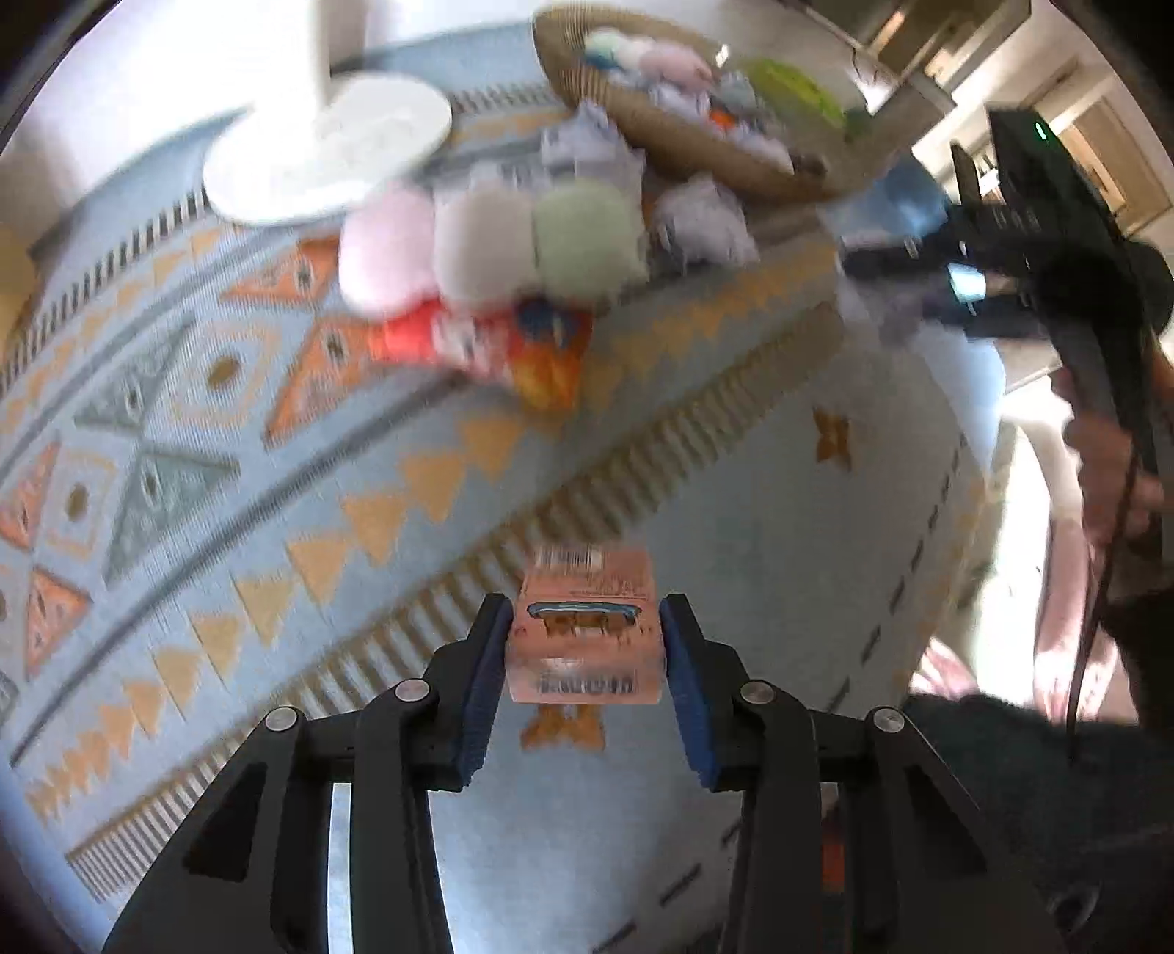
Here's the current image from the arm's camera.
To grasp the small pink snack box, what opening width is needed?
3.5 cm
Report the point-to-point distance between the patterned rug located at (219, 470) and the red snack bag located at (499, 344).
11.6 cm
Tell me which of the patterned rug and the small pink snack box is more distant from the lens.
the patterned rug
